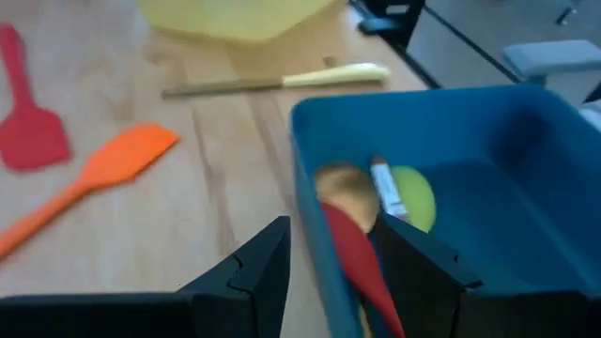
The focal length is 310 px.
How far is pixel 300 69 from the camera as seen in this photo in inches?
12.21

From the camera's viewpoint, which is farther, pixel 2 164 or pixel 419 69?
pixel 419 69

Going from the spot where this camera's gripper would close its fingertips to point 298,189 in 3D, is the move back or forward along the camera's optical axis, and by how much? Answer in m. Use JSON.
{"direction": "forward", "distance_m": 0.080}

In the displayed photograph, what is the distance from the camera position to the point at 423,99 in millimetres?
200

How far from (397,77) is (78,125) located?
29.2 centimetres

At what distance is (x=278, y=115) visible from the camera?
0.265 meters

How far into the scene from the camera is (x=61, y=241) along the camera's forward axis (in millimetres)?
177

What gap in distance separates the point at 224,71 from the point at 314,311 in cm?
23.3

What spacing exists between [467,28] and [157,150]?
2.726 m

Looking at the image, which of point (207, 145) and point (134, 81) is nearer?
point (207, 145)

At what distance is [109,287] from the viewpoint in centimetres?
16.4

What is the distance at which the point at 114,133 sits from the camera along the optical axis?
0.764 feet

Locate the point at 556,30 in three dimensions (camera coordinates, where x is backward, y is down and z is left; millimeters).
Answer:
(-2458, -1156, -2071)

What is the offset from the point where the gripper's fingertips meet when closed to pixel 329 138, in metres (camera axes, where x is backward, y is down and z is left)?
(-0.090, -0.041, -0.007)

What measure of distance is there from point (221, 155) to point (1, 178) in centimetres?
14.2

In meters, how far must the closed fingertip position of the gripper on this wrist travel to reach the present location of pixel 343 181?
0.094

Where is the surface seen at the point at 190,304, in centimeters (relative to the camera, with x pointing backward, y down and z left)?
(-3.5, 1.5, 1.3)

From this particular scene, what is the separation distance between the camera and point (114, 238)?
18.1 centimetres

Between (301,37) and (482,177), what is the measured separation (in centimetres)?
24.5

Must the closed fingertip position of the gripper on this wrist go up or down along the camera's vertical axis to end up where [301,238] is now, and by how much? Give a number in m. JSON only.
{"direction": "down", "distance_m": 0.024}

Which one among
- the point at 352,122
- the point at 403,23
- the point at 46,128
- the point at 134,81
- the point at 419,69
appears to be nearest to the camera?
the point at 352,122

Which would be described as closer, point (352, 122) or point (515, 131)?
point (352, 122)

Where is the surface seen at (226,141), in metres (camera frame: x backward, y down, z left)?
(-0.240, -0.024, 0.060)

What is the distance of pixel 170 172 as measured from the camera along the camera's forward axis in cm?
21.6

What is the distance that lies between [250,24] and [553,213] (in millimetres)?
311

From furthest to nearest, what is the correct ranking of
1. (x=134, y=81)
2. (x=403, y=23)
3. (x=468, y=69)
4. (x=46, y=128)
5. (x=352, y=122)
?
(x=468, y=69)
(x=403, y=23)
(x=134, y=81)
(x=46, y=128)
(x=352, y=122)

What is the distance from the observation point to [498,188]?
230mm
